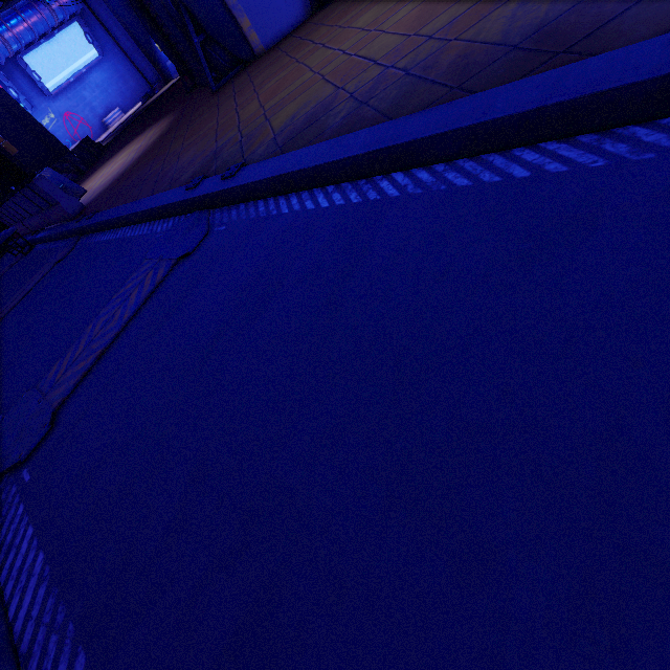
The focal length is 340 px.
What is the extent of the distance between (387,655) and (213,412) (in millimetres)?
1297

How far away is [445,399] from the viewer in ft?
4.06

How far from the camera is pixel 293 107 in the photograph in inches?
165

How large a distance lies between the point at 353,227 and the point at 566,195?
1.15 m

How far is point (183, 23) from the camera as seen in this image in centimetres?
805

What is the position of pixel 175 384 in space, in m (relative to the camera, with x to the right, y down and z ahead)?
(-1.03, 0.32, 2.15)

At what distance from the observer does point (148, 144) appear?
948 cm

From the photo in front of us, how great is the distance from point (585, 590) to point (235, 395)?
5.10 ft

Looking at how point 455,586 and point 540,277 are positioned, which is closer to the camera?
point 455,586

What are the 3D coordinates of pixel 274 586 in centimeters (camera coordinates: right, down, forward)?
(-21, 87, 115)

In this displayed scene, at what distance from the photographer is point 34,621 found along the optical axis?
5.24 ft

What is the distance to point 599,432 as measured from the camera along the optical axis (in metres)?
0.96

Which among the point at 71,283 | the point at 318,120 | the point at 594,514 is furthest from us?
the point at 71,283

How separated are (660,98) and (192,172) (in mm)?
5059

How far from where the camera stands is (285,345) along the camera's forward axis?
185 cm

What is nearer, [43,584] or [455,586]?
[455,586]

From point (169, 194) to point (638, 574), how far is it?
5.47 meters

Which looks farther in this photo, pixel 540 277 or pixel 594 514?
pixel 540 277

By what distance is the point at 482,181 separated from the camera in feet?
6.00

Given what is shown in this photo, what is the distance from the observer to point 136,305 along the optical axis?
3.19 metres

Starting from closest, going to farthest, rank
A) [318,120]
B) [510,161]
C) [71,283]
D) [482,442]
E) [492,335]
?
[482,442], [492,335], [510,161], [318,120], [71,283]

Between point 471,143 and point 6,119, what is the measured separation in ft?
71.7

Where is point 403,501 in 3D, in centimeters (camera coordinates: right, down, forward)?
(23, 55, 111)
